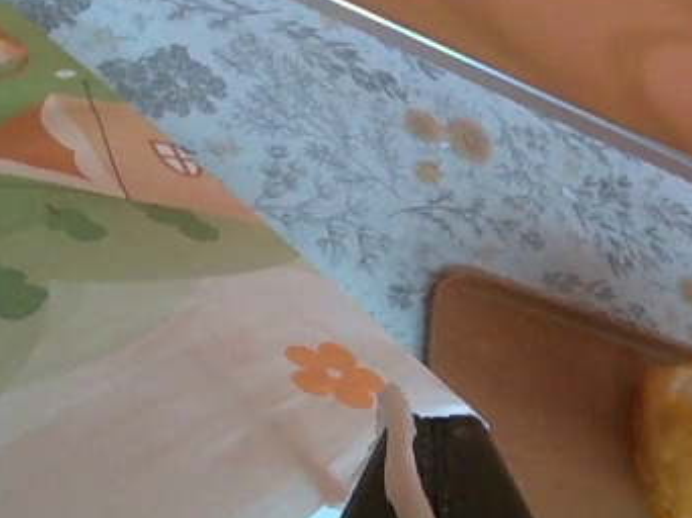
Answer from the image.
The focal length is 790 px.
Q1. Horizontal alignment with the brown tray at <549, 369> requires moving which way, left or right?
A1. Right.

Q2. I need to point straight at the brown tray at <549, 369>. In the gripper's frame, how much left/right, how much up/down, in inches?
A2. Right: 3.1 in, down: 10.3 in.

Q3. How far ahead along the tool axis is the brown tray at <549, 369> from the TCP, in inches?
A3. About 13.0 in.

